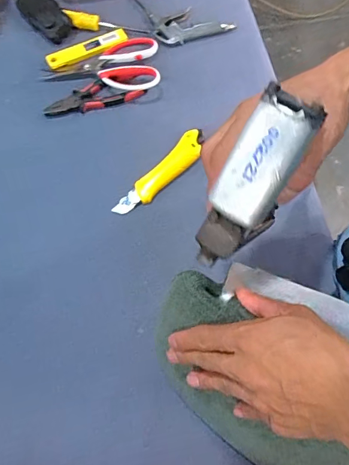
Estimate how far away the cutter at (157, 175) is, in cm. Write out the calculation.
Opposite edges: (201, 131), (119, 215)
True span across the view ≈ 16.7 cm
Apparent span = sqrt((201 - 119)^2 + (215 - 131)^2) = 117 px
Focal length ≈ 390 px
Depth = focal length * true span / apparent span = 390 * 16.7 / 117 = 55.7 cm
